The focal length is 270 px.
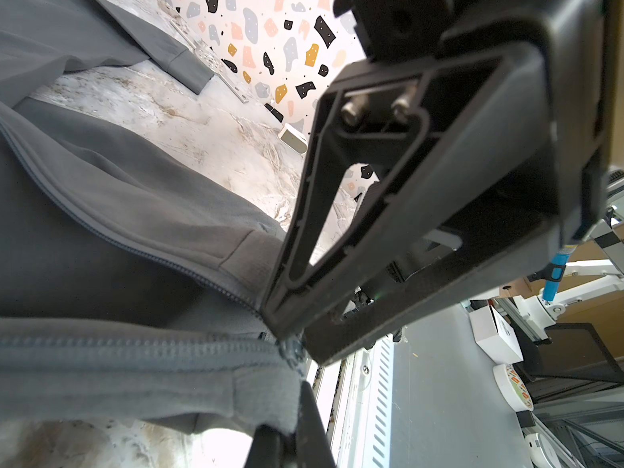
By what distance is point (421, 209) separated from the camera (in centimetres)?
6.4

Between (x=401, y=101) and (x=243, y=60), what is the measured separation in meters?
0.696

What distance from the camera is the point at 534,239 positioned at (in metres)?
0.079

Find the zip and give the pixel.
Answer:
[139, 253]

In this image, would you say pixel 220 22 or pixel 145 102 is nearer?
pixel 145 102

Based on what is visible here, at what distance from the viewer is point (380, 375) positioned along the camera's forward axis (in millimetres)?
358

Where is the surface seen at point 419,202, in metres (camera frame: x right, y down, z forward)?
(0.023, -0.006, 0.063)

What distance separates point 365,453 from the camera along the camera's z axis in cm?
27.6

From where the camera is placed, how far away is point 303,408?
0.250 ft

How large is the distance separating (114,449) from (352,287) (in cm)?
19.0

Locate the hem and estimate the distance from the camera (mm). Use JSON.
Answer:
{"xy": [264, 393], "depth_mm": 67}

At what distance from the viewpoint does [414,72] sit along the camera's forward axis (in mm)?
73

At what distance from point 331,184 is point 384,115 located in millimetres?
26

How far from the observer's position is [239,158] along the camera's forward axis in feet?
1.377

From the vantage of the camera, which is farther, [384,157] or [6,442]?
[6,442]

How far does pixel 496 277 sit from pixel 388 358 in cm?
34.9

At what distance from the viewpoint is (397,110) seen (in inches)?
2.93

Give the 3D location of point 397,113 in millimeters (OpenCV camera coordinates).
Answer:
(22, -30, 75)

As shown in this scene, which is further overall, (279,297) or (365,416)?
(365,416)
